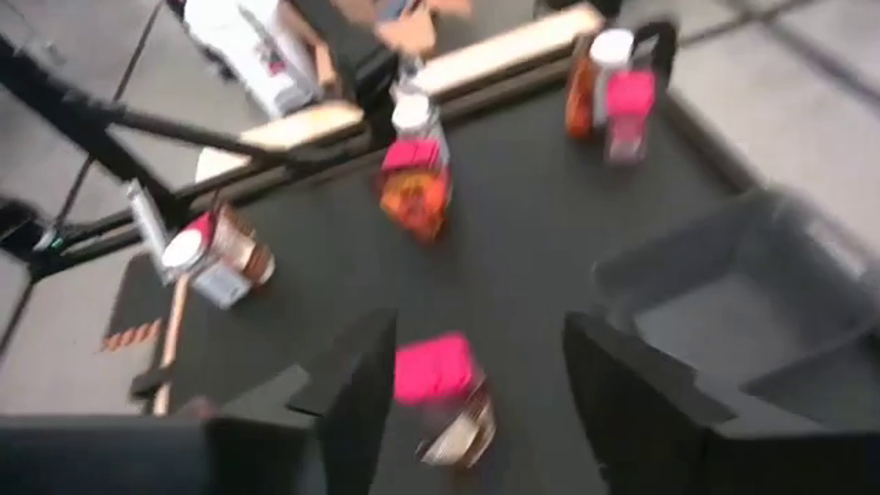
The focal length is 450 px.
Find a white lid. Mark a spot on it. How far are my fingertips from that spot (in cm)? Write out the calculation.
Where the fingertips would meet: at (484, 326), depth ≈ 10.9 cm
White lid: at (612, 43), depth ≈ 54.0 cm
Forward = object depth - fingertip depth = 54.0 - 10.9 = 43.1 cm
Right of the fingertips ≈ 19.8 cm
Down from the fingertips ≈ -26.9 cm
Distance = √(forward² + right² + down²) = √(43.1² + 19.8² + (-26.9)²) = 54.5 cm
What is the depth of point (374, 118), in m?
0.64
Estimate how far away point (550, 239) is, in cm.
52.3
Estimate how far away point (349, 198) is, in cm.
65.2
